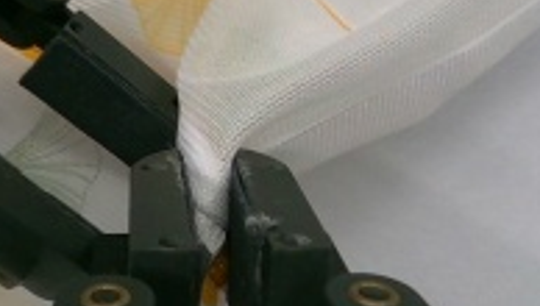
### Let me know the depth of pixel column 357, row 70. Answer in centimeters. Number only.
13.4

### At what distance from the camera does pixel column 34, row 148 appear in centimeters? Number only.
17.9

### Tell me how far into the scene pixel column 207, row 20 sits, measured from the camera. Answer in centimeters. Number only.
14.4

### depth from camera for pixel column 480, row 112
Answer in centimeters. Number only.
18.0

